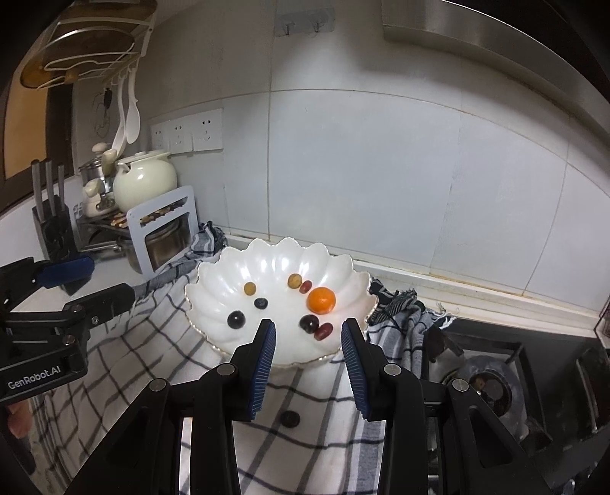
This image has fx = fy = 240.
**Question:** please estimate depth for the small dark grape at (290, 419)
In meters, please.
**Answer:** Around 0.225 m.

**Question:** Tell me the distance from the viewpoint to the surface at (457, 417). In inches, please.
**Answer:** Around 1.9 in.

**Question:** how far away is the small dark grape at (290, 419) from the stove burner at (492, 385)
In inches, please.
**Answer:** Around 10.2 in.

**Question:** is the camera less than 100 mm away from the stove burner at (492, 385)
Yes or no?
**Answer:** No.

